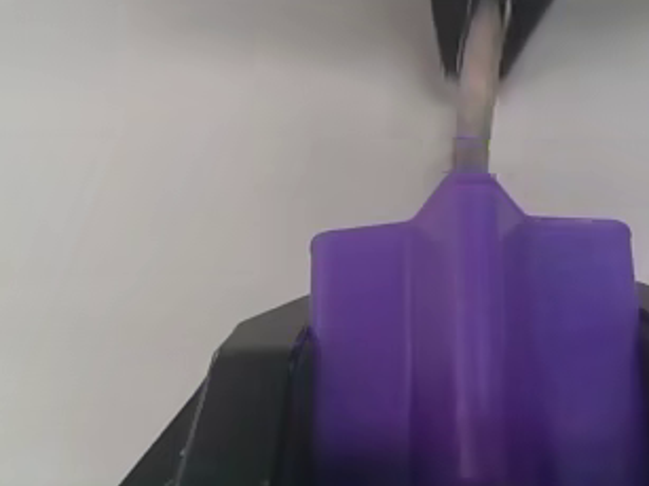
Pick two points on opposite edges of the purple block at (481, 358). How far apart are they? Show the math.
Actual size ≈ 2.9 cm
Endpoints: (316, 371), (635, 347)
Size in pixels = √((635 − 316)² + (371 − 347)²) = 320 px
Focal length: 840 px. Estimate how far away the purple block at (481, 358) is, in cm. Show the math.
Depth = focal length × actual size ÷ size in pixels = 840 × 2.9 ÷ 320 = 7.6 cm
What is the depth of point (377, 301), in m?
0.080
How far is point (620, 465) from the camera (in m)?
0.071
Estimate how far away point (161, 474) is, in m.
0.067
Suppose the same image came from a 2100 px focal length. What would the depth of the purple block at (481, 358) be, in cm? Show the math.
Depth = focal length × actual size ÷ size in pixels = 2100 × 2.9 ÷ 320 = 19.0 cm
